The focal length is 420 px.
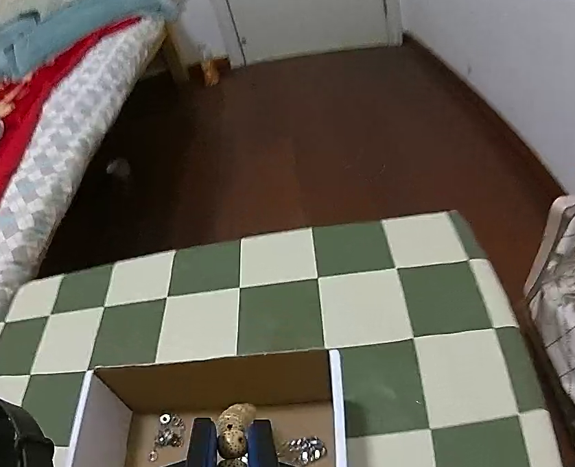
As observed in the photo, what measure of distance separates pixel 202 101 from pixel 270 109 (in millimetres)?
379

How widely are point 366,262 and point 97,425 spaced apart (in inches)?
10.73

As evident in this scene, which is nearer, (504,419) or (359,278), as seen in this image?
(504,419)

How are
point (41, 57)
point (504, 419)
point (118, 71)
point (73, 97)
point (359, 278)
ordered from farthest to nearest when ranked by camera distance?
1. point (41, 57)
2. point (118, 71)
3. point (73, 97)
4. point (359, 278)
5. point (504, 419)

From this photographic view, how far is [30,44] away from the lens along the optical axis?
58.54 inches

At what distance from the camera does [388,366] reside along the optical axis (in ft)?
1.018

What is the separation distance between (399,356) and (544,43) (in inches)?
40.81

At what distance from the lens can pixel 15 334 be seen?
39.5 cm

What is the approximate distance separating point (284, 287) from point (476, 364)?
7.19 inches

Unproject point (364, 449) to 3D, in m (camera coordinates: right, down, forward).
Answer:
(0.057, 0.147, 0.264)

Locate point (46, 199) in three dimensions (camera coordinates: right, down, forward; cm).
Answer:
(-40.5, -7.4, 64.2)

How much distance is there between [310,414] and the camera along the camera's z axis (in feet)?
0.947

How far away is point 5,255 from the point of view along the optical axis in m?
0.522

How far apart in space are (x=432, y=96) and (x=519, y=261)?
895 millimetres

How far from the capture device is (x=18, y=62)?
147.2cm

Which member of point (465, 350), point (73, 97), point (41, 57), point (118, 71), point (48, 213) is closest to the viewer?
point (465, 350)

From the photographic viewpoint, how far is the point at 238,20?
1.942 m

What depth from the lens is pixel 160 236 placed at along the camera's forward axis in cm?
116.8

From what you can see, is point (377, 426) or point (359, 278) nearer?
point (377, 426)

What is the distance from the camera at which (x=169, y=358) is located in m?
0.344

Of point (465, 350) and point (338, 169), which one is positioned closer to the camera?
point (465, 350)

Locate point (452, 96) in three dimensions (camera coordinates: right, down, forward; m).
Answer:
(0.670, -0.578, 1.570)

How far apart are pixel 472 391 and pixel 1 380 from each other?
0.449m
